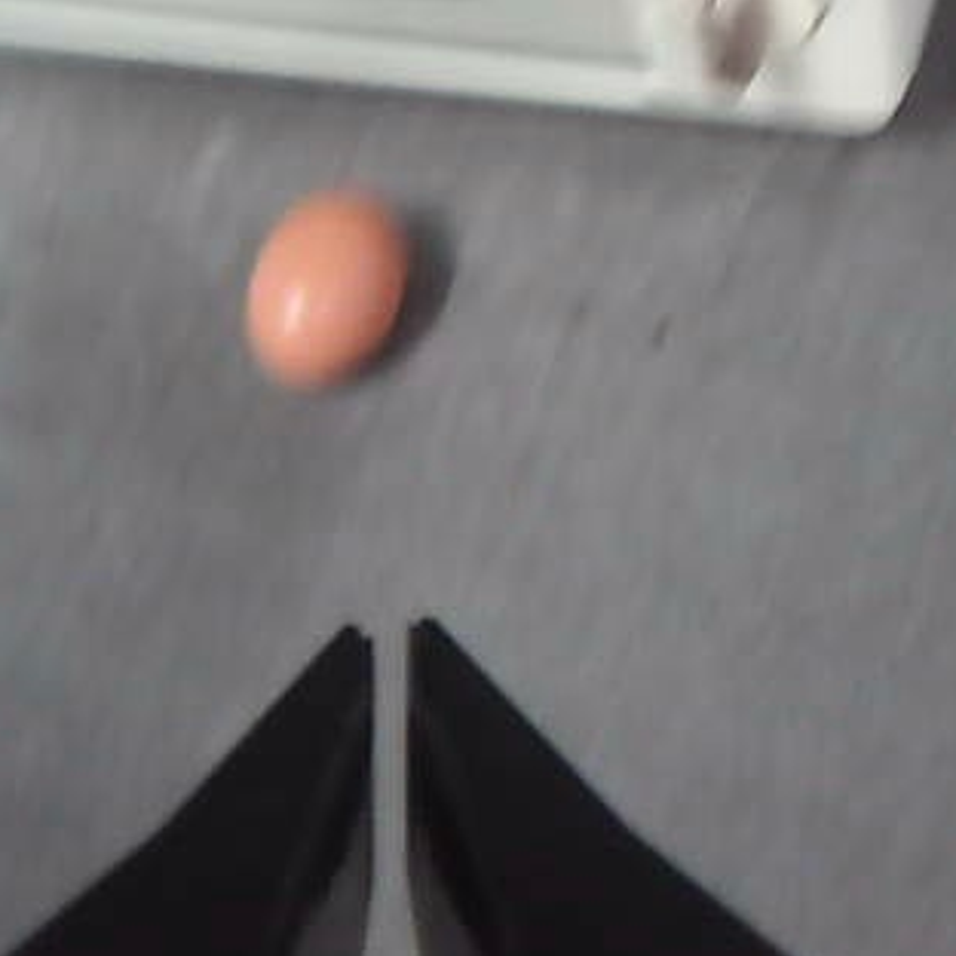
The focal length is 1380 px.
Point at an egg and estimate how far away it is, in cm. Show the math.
Position in the image: (326, 286)
Opposite edges: (295, 386), (360, 191)
Apparent span = sqrt((360 - 295)^2 + (386 - 191)^2) = 206 px
Real span ≈ 6.0 cm
Distance = focal length * real span / apparent span = 1380 * 6.0 / 206 = 40.2 cm
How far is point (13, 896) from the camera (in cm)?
35.8
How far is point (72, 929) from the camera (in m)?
0.075
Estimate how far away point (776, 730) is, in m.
0.317
